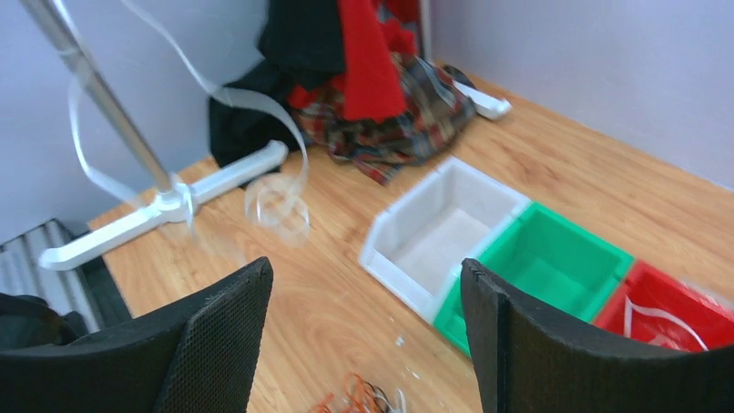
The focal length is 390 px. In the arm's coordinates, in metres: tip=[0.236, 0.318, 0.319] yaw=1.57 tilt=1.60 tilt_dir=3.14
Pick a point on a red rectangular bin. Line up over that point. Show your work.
Red rectangular bin: pixel (679, 319)
Spot straight below the gripper: below the image
Gap right in the image ≈ 0.286 m
Gap up in the image ≈ 0.100 m
Image right, in the arm's axes = (cos(yaw), sin(yaw)) = (cos(1.57), sin(1.57)) = (0.001, 1.000)
Image up, in the arm's axes = (-sin(yaw), cos(yaw)) = (-1.000, 0.001)
Move = gap right × image right + gap up × image up = 0.286 × (0.001, 1.000) + 0.100 × (-1.000, 0.001) = (-0.100, 0.286) m
Target = tip + move = (0.236, 0.318) + (-0.100, 0.286) = (0.136, 0.604) m
Length of the move = √((-0.100)² + 0.286²) = 0.303 m
Already lined up (within 0.02 m)? 0.303 ≥ 0.02, so no
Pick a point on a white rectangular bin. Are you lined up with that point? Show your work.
White rectangular bin: pixel (438, 227)
Spot straight below the gripper: below the image
Gap right in the image ≈ 0.060 m
Gap up in the image ≈ 0.267 m
Image right, in the arm's axes = (cos(yaw), sin(yaw)) = (cos(1.57), sin(1.57)) = (0.001, 1.000)
Image up, in the arm's axes = (-sin(yaw), cos(yaw)) = (-1.000, 0.001)
Move = gap right × image right + gap up × image up = 0.060 × (0.001, 1.000) + 0.267 × (-1.000, 0.001) = (-0.267, 0.060) m
Target = tip + move = (0.236, 0.318) + (-0.267, 0.060) = (-0.031, 0.378) m
Length of the move = √((-0.267)² + 0.060²) = 0.274 m
Lined up (within 0.02 m)? 0.274 ≥ 0.02, so no
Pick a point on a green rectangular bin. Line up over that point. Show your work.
Green rectangular bin: pixel (554, 259)
Spot straight below the gripper: below the image
Gap right in the image ≈ 0.194 m
Gap up in the image ≈ 0.195 m
Image right, in the arm's axes = (cos(yaw), sin(yaw)) = (cos(1.57), sin(1.57)) = (0.001, 1.000)
Image up, in the arm's axes = (-sin(yaw), cos(yaw)) = (-1.000, 0.001)
Move = gap right × image right + gap up × image up = 0.194 × (0.001, 1.000) + 0.195 × (-1.000, 0.001) = (-0.195, 0.194) m
Target = tip + move = (0.236, 0.318) + (-0.195, 0.194) = (0.041, 0.512) m
Length of the move = √((-0.195)² + 0.194²) = 0.275 m
Already lined up (within 0.02 m)? 0.275 ≥ 0.02, so no
